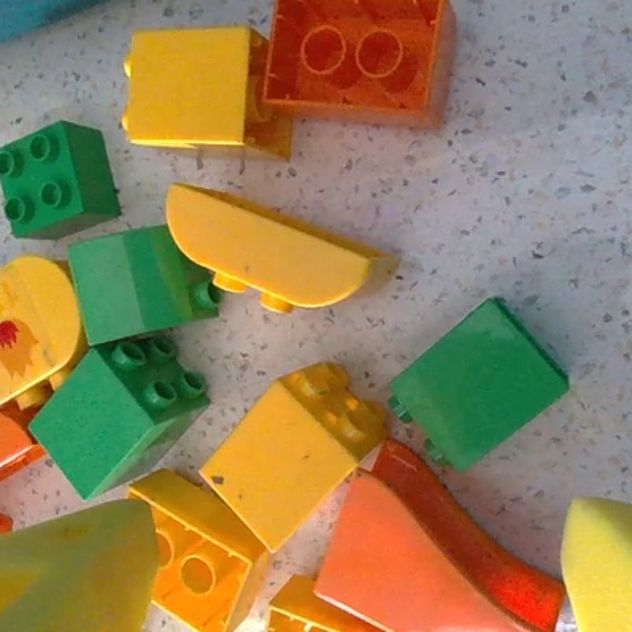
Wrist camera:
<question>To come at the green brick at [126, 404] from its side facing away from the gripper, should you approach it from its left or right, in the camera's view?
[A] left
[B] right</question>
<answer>[A]</answer>
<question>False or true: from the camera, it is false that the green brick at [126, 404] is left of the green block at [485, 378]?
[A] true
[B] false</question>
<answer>[B]</answer>
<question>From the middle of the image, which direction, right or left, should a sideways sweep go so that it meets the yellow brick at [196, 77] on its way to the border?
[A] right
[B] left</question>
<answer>[B]</answer>
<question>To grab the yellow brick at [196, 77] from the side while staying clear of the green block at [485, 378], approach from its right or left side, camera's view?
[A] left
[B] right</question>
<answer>[A]</answer>
